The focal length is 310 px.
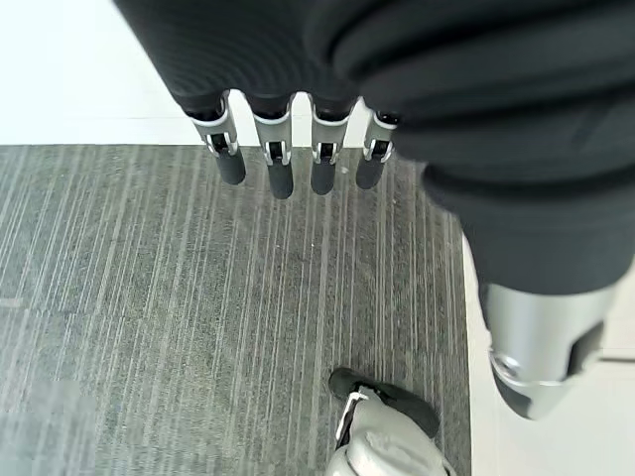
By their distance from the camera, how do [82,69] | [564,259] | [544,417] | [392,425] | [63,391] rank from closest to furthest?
[564,259] < [392,425] < [544,417] < [82,69] < [63,391]

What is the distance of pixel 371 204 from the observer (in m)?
0.647

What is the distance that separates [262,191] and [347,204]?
0.617ft

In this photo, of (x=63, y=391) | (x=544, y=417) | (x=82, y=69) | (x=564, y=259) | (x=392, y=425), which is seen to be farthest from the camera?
(x=63, y=391)

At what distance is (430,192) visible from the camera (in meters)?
0.077

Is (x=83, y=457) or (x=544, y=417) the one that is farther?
(x=83, y=457)

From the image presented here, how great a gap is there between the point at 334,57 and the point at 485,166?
3.5cm

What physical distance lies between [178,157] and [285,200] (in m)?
0.274

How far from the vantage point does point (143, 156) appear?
714mm

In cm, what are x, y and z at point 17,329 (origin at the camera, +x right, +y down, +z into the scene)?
(-63.1, 15.2, 63.6)

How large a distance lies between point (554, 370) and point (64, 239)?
860 millimetres

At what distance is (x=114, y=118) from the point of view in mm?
660

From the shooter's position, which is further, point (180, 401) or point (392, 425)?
point (180, 401)

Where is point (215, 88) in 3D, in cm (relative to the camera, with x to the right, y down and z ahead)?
(-2.7, -4.2, 7.8)

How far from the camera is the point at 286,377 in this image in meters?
0.577

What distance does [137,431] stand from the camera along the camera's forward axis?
1.888 ft

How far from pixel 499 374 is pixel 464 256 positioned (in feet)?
1.779

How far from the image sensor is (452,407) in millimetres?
535

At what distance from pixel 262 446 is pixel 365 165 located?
0.560 m

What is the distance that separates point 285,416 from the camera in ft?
1.840

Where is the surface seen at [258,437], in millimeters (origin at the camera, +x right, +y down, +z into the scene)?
(-117, 326, 557)

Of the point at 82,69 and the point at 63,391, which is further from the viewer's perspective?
the point at 63,391

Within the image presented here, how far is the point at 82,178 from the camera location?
0.708 metres
